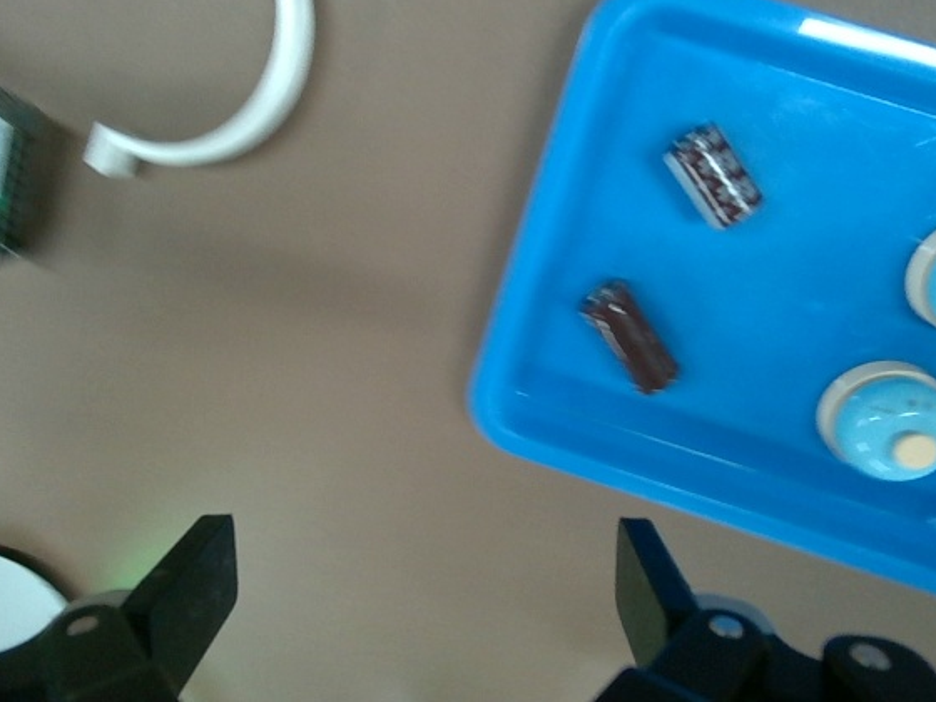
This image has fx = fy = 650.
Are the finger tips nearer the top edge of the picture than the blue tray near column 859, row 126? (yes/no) no
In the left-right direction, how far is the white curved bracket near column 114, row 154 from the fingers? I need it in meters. 0.191 left
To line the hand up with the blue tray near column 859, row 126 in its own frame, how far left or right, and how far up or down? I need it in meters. 0.207 right, 0.139 up
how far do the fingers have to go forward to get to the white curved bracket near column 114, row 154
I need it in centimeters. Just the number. 21.5
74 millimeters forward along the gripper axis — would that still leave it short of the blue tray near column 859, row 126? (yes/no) yes
